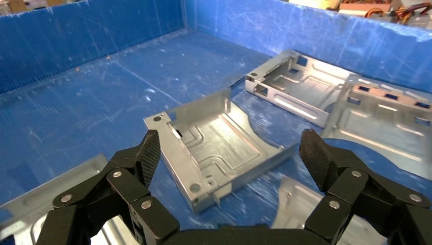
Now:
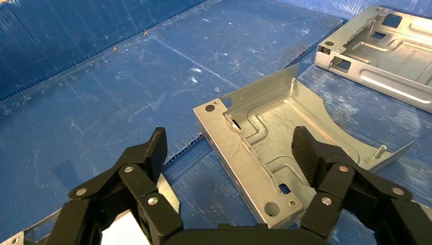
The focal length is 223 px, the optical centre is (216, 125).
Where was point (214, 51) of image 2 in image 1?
[167, 76]
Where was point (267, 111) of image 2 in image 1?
[204, 123]
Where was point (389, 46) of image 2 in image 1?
[300, 79]
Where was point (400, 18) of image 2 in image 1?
[306, 59]
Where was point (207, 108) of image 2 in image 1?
[154, 119]
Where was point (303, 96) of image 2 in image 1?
[233, 113]
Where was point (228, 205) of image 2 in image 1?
[167, 193]
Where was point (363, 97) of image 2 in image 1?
[277, 114]
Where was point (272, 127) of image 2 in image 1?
[207, 135]
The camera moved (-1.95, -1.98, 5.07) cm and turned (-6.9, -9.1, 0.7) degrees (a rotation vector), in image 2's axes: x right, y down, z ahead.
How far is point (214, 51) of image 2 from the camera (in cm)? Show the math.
In image 1: (167, 76)
Lens distortion: small
With the camera's turn undone = (167, 76) rotated by (6.9, 9.1, -0.7) degrees = (201, 49)
Shift in x = 201 - 214 = -13 px
Pixels from centre = 201 - 216 = -15 px
Depth = (focal length * move right - pixels from centre * move ahead) / shift = (223 * (-1.95) - (-15) * 5.07) / (-13) = (-434.85 - (-76.05)) / (-13) = -358.8 / (-13) = 27.6 cm
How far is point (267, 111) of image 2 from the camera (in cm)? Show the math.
In image 1: (204, 123)
Lens distortion: small
With the camera's turn undone = (204, 123) rotated by (6.9, 9.1, -0.7) degrees = (239, 96)
Shift in x = 239 - 267 = -28 px
Pixels from centre = 239 - 216 = 23 px
Depth = (focal length * move right - pixels from centre * move ahead) / shift = (223 * (-1.95) - 23 * 5.07) / (-28) = (-434.85 - 116.61) / (-28) = -551.46 / (-28) = 19.7 cm
